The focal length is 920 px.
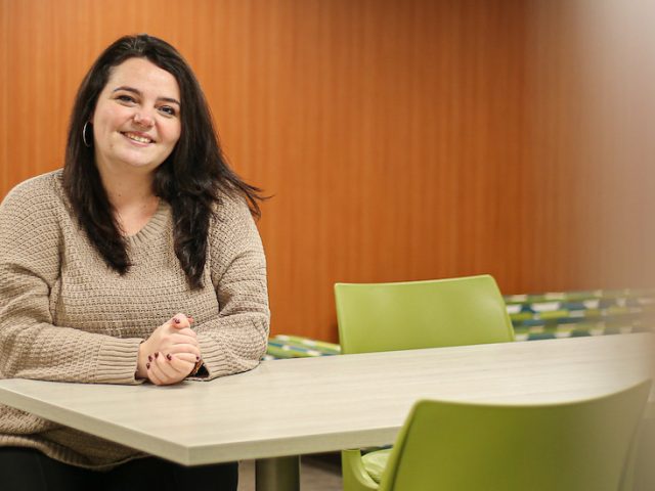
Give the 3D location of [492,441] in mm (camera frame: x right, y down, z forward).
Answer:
(209, 248, 1167)

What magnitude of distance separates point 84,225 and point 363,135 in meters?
3.23

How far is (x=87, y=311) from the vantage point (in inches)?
74.8

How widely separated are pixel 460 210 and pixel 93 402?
13.3ft

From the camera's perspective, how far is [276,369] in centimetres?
201

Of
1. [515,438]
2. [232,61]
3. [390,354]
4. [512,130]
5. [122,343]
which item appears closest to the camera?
[515,438]

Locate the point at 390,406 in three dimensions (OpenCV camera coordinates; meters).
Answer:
(0.11, 0.28, 1.58)

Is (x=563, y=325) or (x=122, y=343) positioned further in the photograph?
(x=563, y=325)

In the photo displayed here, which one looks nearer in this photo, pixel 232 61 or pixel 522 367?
pixel 522 367

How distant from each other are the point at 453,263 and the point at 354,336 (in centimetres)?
292

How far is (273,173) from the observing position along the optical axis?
480cm

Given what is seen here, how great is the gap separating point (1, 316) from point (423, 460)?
1041 millimetres

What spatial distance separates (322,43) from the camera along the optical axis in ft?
16.1

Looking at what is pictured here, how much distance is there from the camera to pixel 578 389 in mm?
1740

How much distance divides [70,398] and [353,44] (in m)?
3.69

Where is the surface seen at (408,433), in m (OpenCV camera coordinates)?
(0.10, 0.23, 1.15)

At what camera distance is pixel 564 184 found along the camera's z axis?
0.72ft

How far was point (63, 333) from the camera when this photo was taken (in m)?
1.82

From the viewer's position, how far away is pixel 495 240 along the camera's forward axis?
554cm

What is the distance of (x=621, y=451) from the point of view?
1.03 meters

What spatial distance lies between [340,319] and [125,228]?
735 millimetres

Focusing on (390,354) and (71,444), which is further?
(390,354)

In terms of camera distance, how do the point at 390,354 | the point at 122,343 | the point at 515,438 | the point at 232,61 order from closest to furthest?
the point at 515,438 → the point at 122,343 → the point at 390,354 → the point at 232,61
